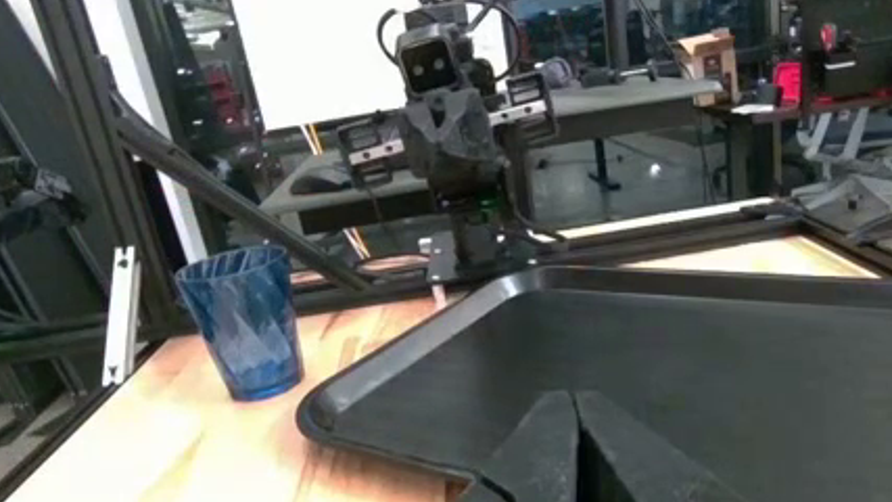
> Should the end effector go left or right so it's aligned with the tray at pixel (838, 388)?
right
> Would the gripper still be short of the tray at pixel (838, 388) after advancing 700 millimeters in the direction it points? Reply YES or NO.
NO
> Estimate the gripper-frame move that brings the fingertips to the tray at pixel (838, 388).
210 millimeters to the right / 159 millimeters down / 315 millimeters forward
